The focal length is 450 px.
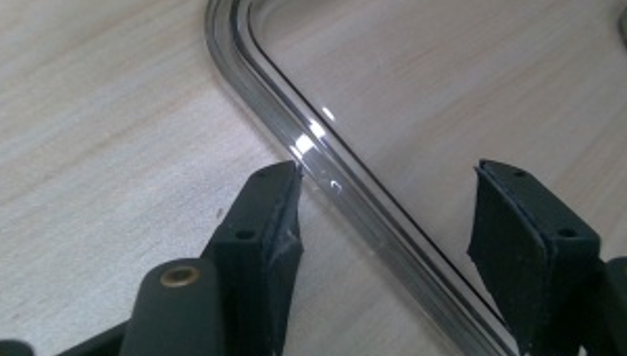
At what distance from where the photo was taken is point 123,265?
0.10 metres

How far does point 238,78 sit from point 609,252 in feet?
0.40

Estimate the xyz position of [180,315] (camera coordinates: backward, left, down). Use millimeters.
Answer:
(-60, 17, 18)

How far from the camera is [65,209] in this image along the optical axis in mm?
106

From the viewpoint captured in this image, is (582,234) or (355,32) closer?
(582,234)

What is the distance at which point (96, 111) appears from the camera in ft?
0.38

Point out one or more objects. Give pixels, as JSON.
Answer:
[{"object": "clear rectangular plastic lid", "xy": [486, 94]}]

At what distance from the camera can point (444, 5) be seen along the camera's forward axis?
0.15 meters

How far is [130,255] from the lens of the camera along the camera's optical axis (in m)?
0.10

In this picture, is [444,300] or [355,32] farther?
[355,32]

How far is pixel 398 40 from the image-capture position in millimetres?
142

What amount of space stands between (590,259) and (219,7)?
11.5cm

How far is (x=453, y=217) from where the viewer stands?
124 mm

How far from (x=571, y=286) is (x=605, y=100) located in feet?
0.37

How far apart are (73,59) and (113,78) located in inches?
0.43

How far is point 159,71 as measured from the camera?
0.12 metres

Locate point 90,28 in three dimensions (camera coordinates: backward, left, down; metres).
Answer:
(-0.123, 0.059, -0.040)

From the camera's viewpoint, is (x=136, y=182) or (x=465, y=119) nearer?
(x=136, y=182)
